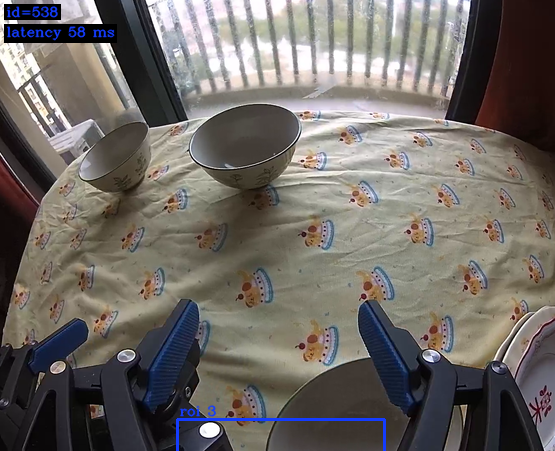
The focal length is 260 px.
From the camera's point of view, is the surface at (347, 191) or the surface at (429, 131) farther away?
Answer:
The surface at (429, 131)
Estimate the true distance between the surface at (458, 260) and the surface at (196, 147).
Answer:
326 mm
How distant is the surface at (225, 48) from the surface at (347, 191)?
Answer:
464 mm
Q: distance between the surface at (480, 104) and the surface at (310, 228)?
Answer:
563 mm
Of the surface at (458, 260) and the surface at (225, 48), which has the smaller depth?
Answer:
The surface at (458, 260)
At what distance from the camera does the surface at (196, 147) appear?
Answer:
285 mm
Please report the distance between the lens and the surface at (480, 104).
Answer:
427 mm
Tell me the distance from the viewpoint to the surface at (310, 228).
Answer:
278 mm
